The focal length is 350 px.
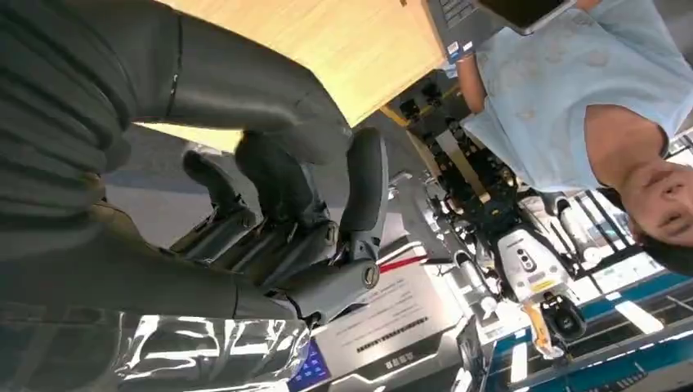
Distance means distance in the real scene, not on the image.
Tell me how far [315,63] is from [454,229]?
1.802 meters

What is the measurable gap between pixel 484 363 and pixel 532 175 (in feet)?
14.573

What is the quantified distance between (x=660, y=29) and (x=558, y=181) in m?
0.387

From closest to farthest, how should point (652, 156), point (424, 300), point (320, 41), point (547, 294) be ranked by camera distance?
point (320, 41) → point (652, 156) → point (547, 294) → point (424, 300)

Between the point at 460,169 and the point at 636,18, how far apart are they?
141.5 cm

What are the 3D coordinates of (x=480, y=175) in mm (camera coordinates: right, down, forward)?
(816, -138, 2159)

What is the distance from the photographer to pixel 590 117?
804mm

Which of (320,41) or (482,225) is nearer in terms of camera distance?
(320,41)

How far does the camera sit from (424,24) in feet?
1.657

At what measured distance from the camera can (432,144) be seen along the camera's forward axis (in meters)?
2.308

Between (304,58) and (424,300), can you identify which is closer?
(304,58)

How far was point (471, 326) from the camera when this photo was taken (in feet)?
16.308

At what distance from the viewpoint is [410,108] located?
223.9 centimetres

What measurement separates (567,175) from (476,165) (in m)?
1.365

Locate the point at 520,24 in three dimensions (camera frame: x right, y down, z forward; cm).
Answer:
(10.3, -10.3, 20.7)

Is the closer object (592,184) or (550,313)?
(592,184)

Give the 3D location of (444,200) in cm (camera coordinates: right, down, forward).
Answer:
(61.0, 1.2, 219.7)

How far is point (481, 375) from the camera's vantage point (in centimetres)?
429.6

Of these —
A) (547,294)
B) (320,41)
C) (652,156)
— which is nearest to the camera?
(320,41)

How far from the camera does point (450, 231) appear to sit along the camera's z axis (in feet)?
6.904

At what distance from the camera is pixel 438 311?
590.9cm

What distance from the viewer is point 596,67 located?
80.4 centimetres

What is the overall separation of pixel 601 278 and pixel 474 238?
4.135 metres
